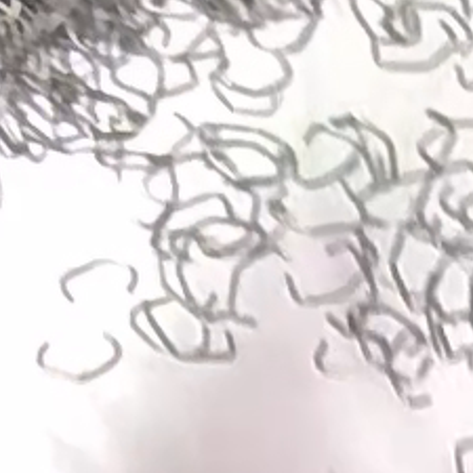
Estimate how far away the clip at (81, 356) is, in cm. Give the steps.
Opposite edges: (36, 363), (122, 348)
Physical span ≈ 3.3 cm
Span in the image = sqrt((122 - 36)^2 + (363 - 348)^2) = 87 px
Focal length ≈ 1200 px
Distance = focal length * physical span / span in the image = 1200 * 3.3 / 87 = 45.5 cm
